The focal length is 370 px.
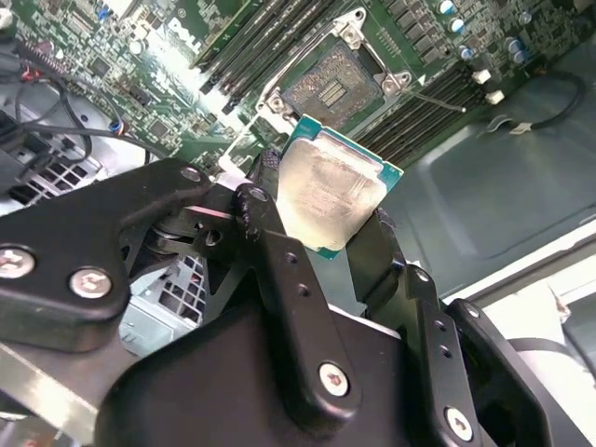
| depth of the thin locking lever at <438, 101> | 27.9 centimetres. |
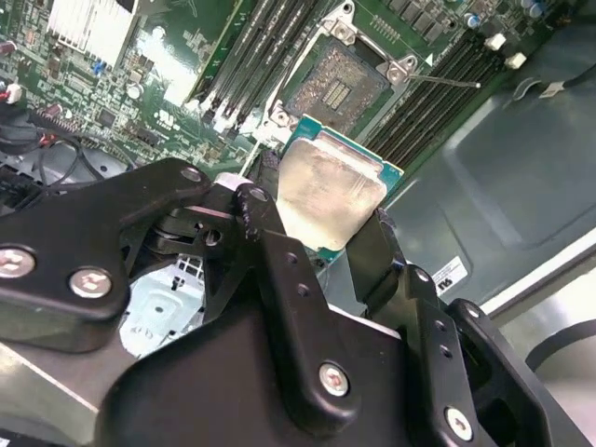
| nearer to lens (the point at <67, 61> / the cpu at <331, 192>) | The cpu at <331, 192>. |
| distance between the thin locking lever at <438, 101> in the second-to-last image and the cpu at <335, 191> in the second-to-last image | 18.2 centimetres. |
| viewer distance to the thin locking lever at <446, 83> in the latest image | 25.7 centimetres. |
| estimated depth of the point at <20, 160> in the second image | 27.9 centimetres. |
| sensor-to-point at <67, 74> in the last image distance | 25.9 centimetres. |
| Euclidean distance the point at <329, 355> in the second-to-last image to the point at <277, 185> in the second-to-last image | 7.7 centimetres. |
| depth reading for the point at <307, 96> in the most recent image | 26.2 centimetres. |
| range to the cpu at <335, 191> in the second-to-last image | 14.3 centimetres. |
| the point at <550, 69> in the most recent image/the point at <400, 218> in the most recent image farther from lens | The point at <400, 218> in the most recent image. |
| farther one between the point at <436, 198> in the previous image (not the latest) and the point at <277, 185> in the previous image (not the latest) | The point at <436, 198> in the previous image (not the latest). |
